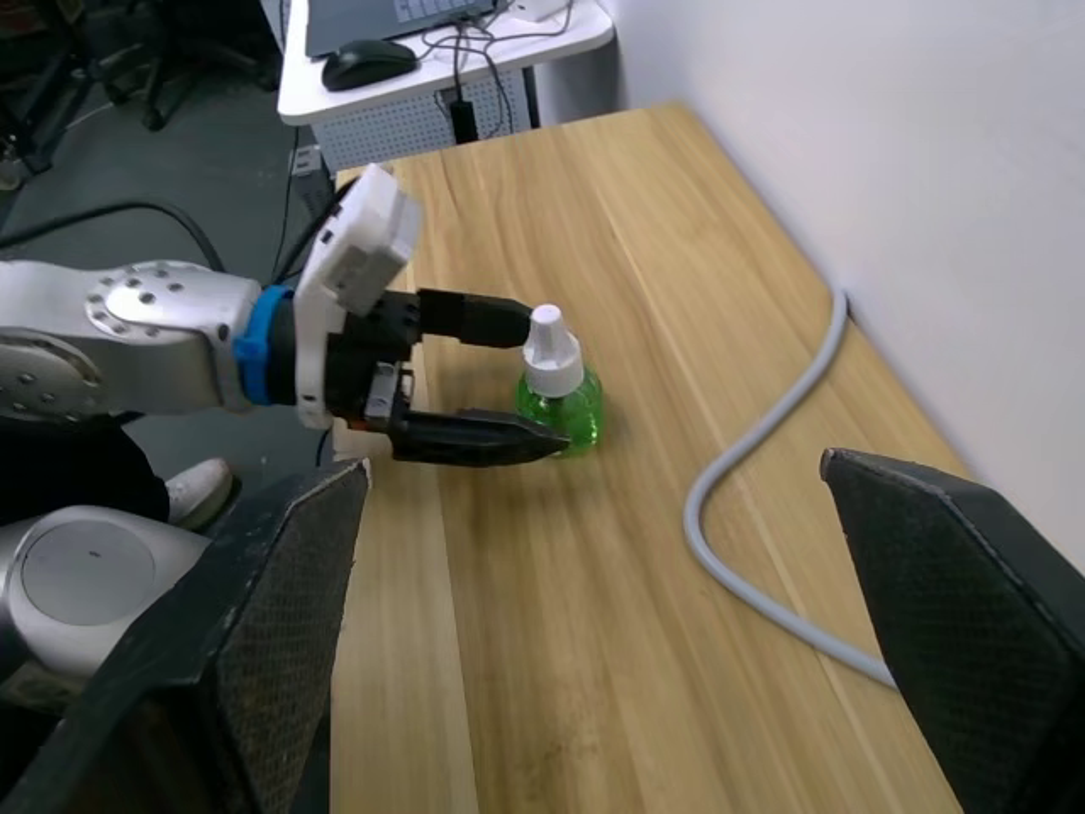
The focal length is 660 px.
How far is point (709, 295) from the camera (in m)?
0.44
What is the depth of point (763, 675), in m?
0.28
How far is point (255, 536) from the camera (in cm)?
7.2
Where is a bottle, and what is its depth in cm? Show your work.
Position in the image: (560, 394)
Opposite edges: (527, 338), (587, 448)
Span in pixels = √((587 − 527)² + (448 − 338)²) = 125 px
Real span ≈ 6.9 cm
Distance = focal length × real span ÷ span in pixels = 660 × 6.9 ÷ 125 = 36.4 cm
